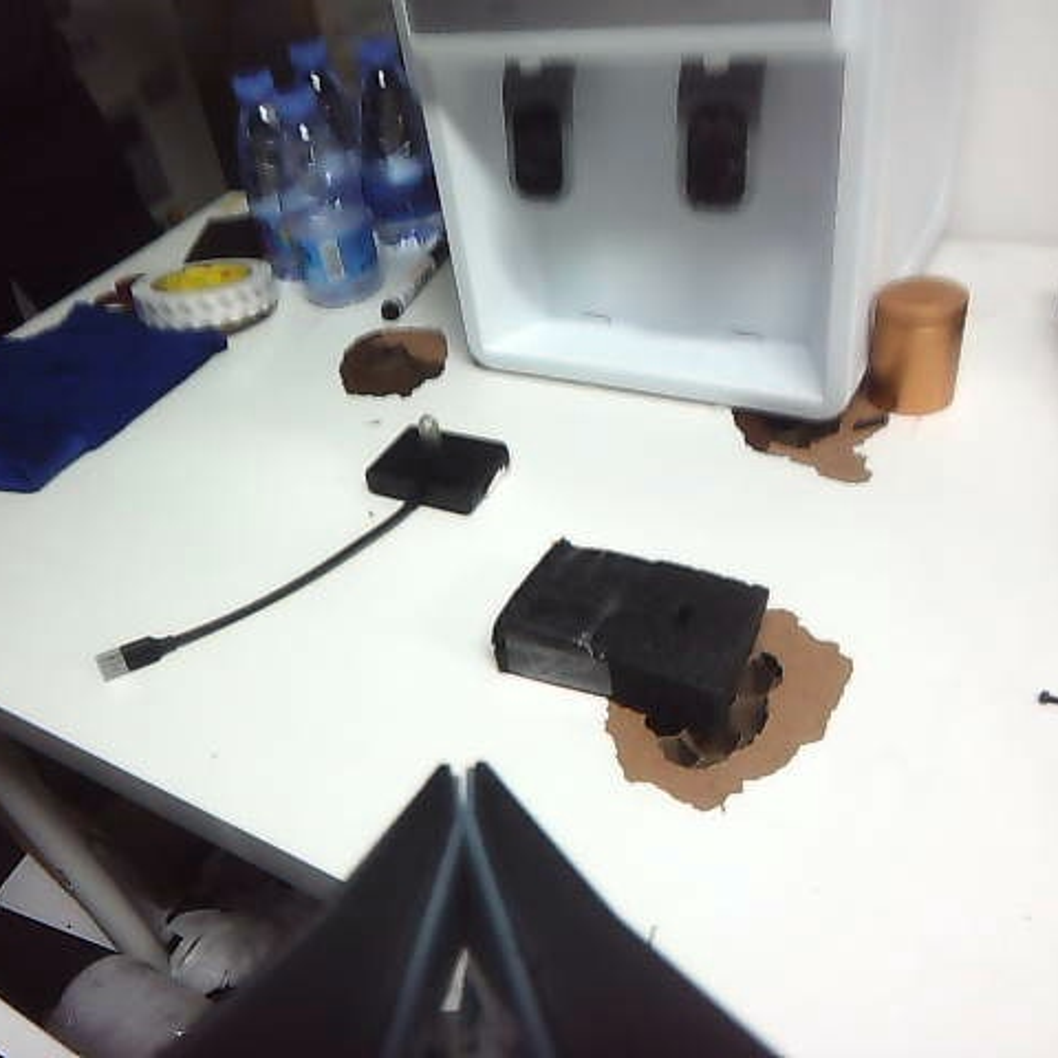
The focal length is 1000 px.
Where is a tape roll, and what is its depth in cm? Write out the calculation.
Position in the image: (228, 292)
Endpoints: (133, 295), (276, 295)
Span in the image = 276 - 133 = 143 px
Physical span ~ 11.2 cm
Distance from the camera = focal length * physical span / span in the image = 1000 * 11.2 / 143 = 78.3 cm
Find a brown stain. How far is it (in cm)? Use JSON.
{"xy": [816, 666], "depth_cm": 44.2}
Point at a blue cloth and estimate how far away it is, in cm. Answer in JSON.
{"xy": [42, 397], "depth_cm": 75.8}
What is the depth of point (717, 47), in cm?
45.2
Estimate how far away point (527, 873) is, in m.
0.081
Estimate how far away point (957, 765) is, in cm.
40.6
